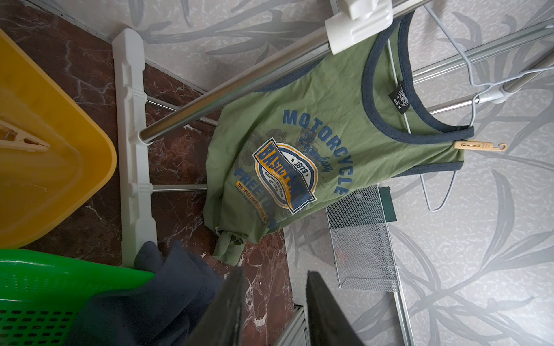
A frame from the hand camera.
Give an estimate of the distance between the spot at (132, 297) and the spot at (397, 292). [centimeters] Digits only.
73.5
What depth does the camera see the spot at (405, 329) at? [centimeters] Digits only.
62.0
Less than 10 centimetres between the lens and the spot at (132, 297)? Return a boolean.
false
